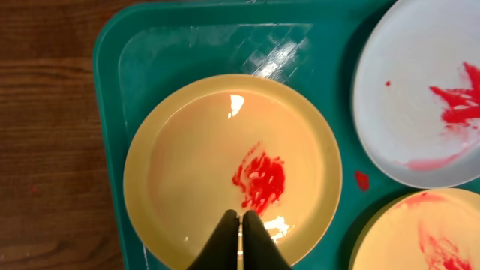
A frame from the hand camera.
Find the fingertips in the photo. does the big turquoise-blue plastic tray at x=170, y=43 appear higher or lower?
higher
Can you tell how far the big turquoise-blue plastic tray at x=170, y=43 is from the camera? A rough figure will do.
205 mm
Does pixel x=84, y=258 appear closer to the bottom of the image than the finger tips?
yes
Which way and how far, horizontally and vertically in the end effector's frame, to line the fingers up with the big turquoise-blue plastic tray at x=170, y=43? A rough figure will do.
59 mm left / 52 mm up
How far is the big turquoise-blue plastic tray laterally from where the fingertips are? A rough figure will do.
59 mm left
